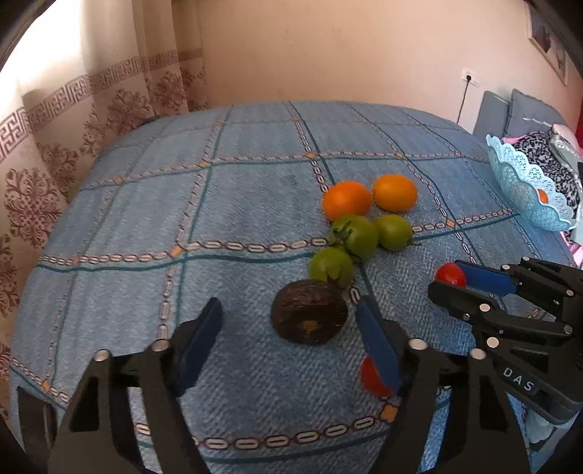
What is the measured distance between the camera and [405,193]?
176 millimetres

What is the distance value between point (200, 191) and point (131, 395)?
185 millimetres

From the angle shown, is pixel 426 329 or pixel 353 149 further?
pixel 353 149

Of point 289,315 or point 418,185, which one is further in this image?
point 418,185

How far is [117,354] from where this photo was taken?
0.10 m

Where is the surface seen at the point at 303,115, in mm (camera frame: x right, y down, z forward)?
(26, -221, 351)

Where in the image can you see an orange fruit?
(543, 196)

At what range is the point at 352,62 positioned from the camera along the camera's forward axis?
0.80 meters

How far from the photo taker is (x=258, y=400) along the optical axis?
3.82 inches

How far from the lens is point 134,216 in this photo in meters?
0.18

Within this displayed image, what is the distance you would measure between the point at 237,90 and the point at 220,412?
116.9 centimetres

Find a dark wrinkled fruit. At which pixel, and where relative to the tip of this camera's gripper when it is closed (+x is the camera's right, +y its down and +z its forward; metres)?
(309, 317), offset (0.010, 0.002, -0.025)

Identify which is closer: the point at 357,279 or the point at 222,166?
the point at 357,279

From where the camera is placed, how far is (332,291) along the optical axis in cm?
10.9

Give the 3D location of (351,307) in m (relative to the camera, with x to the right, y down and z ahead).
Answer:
(0.039, 0.043, 0.135)

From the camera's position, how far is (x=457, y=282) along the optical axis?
12.3 cm

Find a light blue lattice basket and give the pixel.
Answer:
(524, 186)

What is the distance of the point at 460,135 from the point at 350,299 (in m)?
0.47

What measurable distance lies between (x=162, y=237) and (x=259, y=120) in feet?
0.84

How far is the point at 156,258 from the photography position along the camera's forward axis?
153 millimetres
